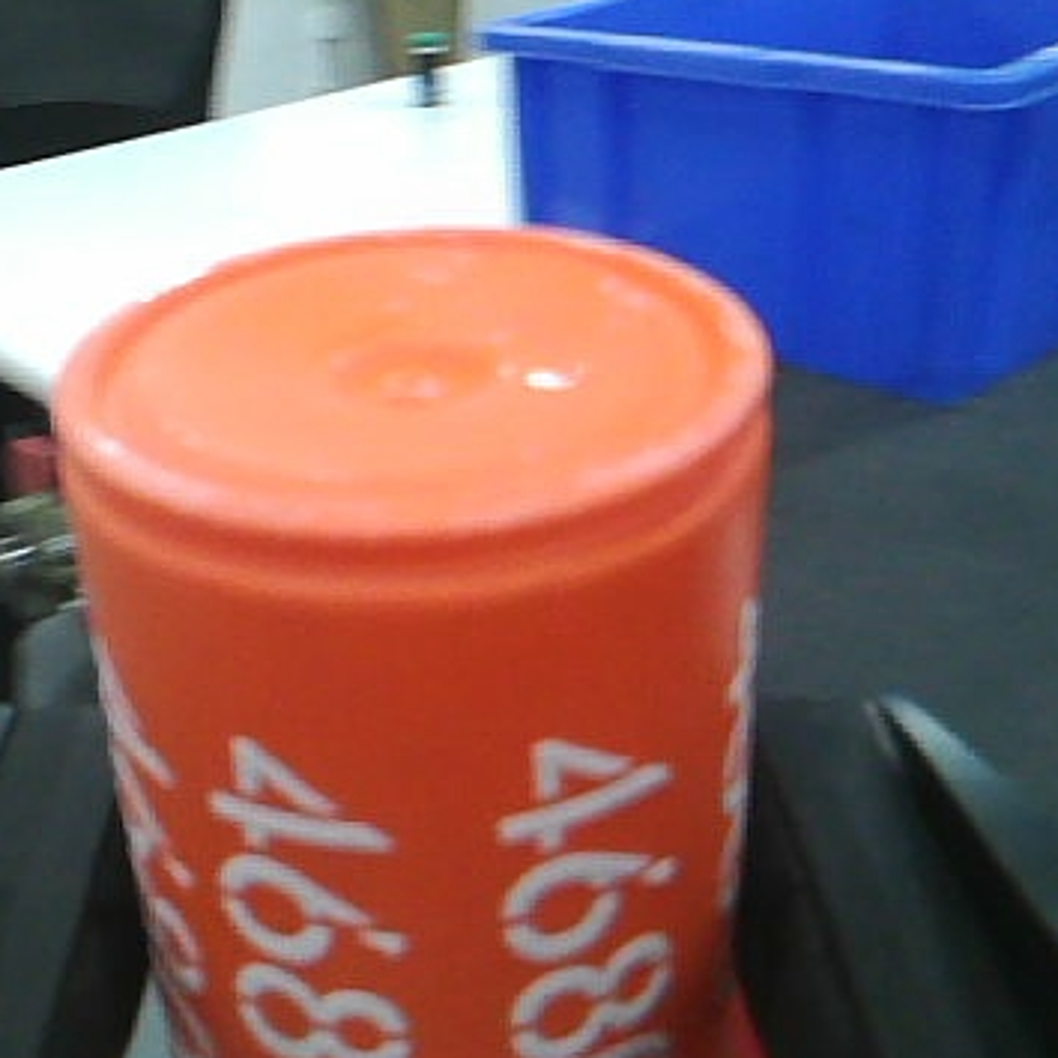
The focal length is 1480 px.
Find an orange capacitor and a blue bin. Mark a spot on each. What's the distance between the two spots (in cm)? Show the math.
Orange capacitor: at (416, 715), depth ≈ 7.7 cm
Blue bin: at (933, 150), depth ≈ 72.6 cm
Difference across the image ≈ 28.2 cm
Depth difference = 72.6 - 7.7 = 64.9 cm
Total distance = √(difference across the image² + depth difference²) = √(28.2² + 64.9²) = 70.8 cm
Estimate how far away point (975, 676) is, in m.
0.565
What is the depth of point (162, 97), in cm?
204.1
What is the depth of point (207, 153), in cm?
158.9
